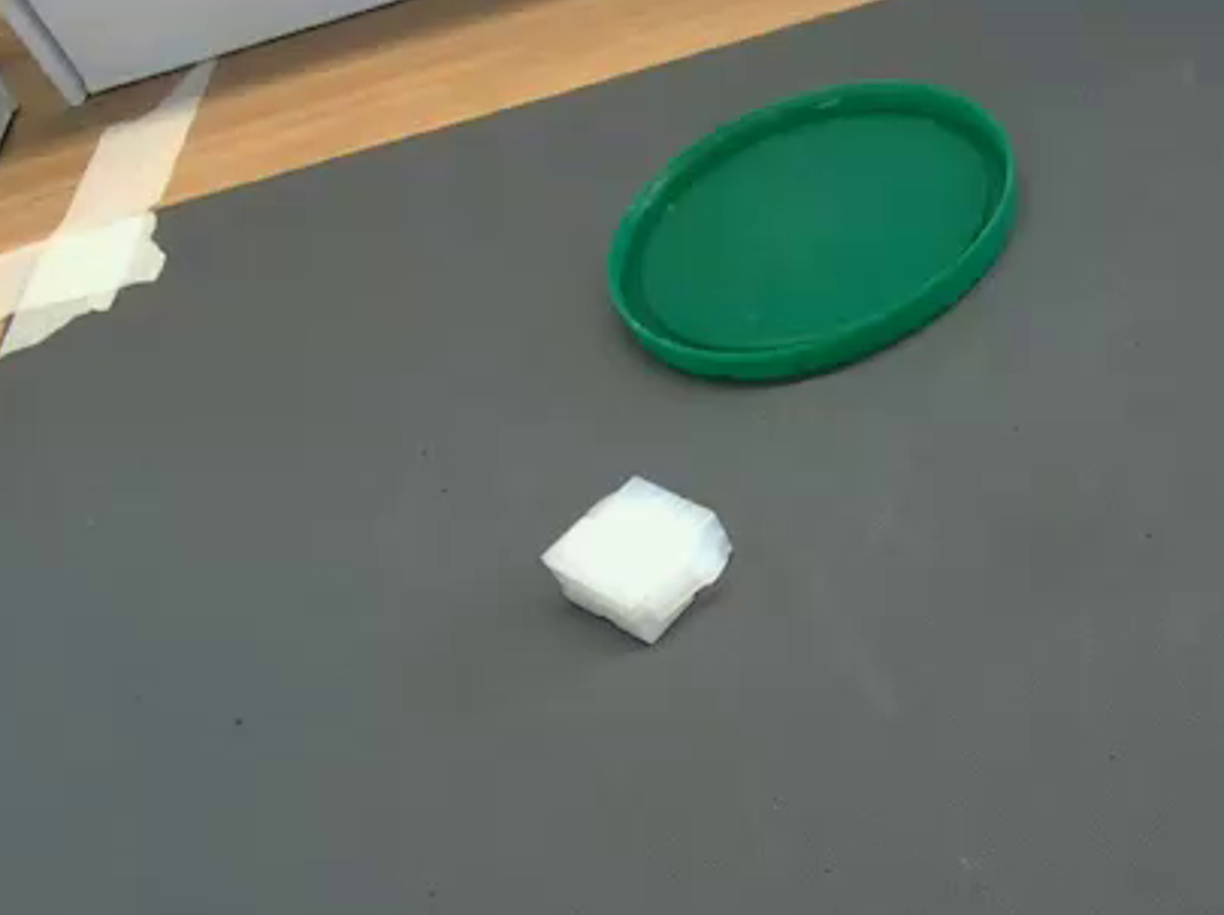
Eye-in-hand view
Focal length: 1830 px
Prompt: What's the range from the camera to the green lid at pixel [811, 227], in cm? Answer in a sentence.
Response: The range from the camera to the green lid at pixel [811, 227] is 37.6 centimeters.

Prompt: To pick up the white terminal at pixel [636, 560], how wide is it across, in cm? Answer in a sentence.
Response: The span of the white terminal at pixel [636, 560] from edge to edge is 2.6 centimeters.

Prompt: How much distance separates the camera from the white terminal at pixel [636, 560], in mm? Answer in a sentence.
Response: The white terminal at pixel [636, 560] sits 317 millimeters from the camera.

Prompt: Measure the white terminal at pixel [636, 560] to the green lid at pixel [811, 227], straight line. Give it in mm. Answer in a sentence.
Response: The straight-line distance between the white terminal at pixel [636, 560] and the green lid at pixel [811, 227] is 98 millimeters.

